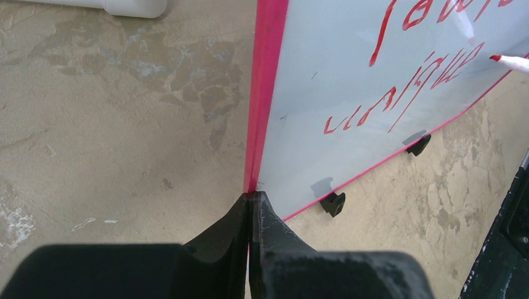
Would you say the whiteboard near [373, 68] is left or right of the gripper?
Right.
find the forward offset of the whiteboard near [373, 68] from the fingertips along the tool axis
Around 0.018 m.
